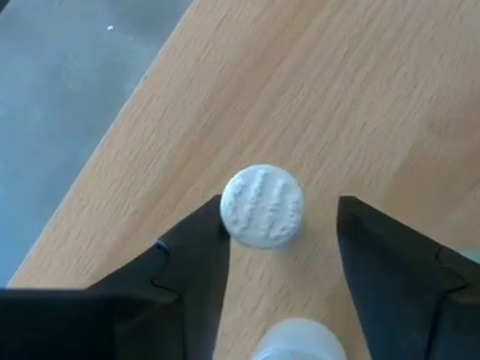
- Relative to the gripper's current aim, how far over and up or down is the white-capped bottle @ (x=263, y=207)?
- 0.8 cm left; 1.6 cm up.
